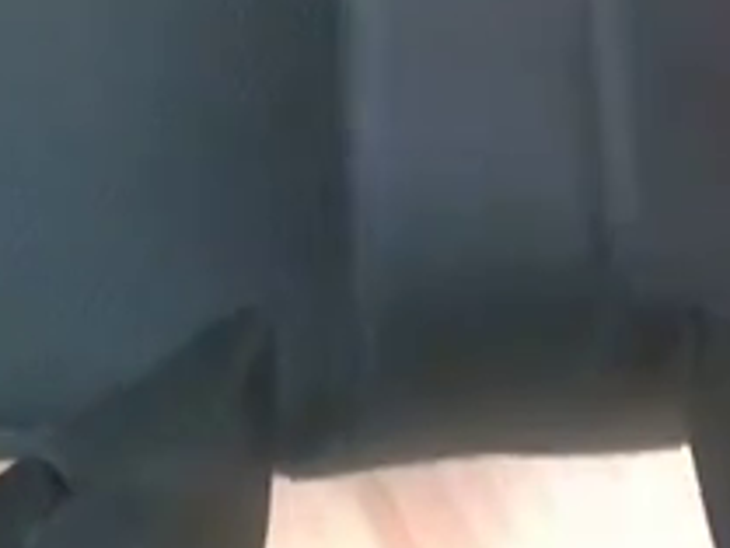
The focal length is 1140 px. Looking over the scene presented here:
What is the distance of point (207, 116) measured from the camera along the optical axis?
0.131m

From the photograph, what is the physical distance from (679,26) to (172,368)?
0.061m

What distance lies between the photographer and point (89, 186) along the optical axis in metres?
0.130

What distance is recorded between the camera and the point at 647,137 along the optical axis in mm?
108

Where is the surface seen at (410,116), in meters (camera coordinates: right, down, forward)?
(0.004, -0.014, 0.098)

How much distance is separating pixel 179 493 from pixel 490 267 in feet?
0.141

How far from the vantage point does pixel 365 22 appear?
0.097 meters

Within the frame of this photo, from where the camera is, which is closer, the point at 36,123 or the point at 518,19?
the point at 518,19

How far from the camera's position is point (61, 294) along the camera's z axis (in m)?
0.129

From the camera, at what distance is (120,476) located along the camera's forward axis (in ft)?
0.223

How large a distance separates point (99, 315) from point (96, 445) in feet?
0.196

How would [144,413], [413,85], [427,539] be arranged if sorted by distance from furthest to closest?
[427,539] > [413,85] > [144,413]

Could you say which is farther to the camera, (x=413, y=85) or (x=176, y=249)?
(x=176, y=249)

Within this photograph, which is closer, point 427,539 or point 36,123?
point 36,123

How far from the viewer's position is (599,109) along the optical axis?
0.106 m

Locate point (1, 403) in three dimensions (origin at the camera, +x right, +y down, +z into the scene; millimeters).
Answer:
(-40, 14, 128)

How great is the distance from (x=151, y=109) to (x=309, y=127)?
0.018 metres

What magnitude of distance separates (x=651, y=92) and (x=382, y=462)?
44 millimetres

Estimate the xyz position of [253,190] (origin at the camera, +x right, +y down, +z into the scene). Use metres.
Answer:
(-0.013, -0.010, 0.132)

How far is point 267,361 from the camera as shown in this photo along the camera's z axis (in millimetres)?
86

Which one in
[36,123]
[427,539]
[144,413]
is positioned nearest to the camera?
[144,413]

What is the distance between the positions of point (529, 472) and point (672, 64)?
8.0cm

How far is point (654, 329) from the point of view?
110 millimetres
